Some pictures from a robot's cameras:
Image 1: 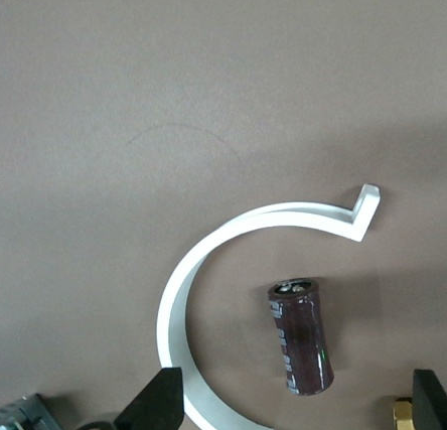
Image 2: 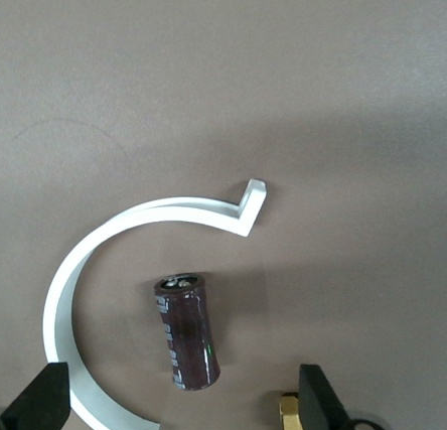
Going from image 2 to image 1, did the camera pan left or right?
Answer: left
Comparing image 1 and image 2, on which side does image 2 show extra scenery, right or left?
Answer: right
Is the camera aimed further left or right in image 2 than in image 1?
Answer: right
